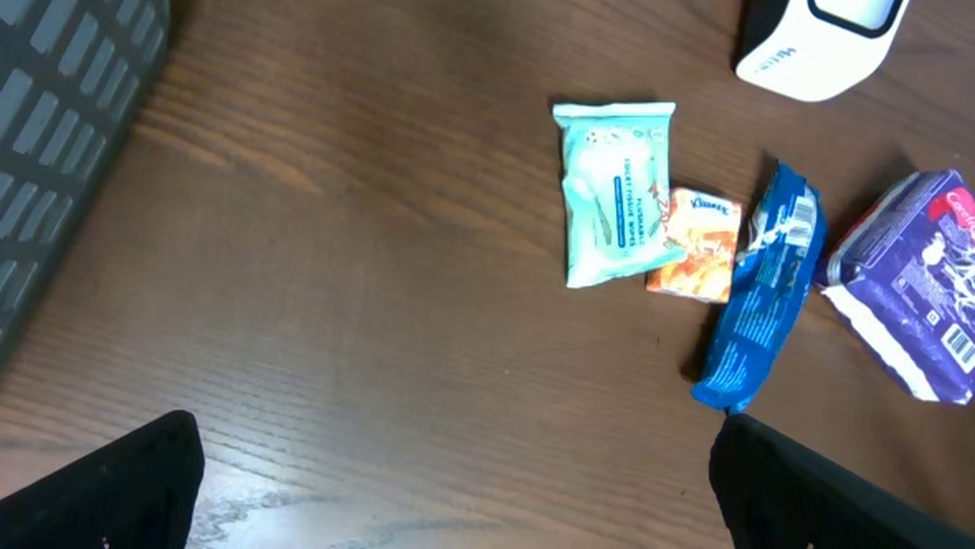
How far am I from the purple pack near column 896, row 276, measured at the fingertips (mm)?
419 mm
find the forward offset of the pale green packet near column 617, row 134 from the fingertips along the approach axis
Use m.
0.299 m
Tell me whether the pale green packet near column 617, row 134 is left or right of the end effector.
Right
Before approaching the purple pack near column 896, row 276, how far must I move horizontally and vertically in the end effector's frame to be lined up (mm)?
Right: 312 mm; down: 108 mm
